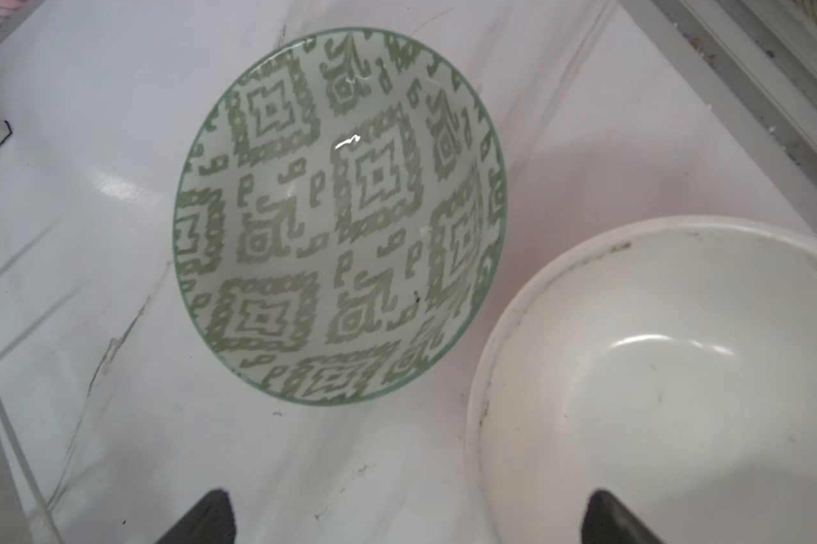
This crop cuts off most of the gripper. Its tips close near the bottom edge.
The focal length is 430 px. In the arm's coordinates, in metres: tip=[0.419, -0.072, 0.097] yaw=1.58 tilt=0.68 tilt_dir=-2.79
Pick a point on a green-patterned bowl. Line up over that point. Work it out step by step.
Green-patterned bowl: pixel (338, 217)
Spot straight below the gripper: (462, 443)
Gap right in the picture ≈ -0.052 m
Gap up in the picture ≈ 0.088 m
Picture right, in the arm's axes = (cos(yaw), sin(yaw)) = (cos(1.58), sin(1.58)) = (-0.009, 1.000)
Picture up, in the arm's axes = (-sin(yaw), cos(yaw)) = (-1.000, -0.009)
Move = gap right · picture right + gap up · picture up = -0.052 · (-0.009, 1.000) + 0.088 · (-1.000, -0.009) = (-0.088, -0.053) m
Target = tip + move = (0.419, -0.072) + (-0.088, -0.053) = (0.331, -0.125) m
Length of the move = √((-0.088)² + (-0.053)²) = 0.103 m
Lined up before moving (within 0.02 m)? 0.103 ≥ 0.02, so no
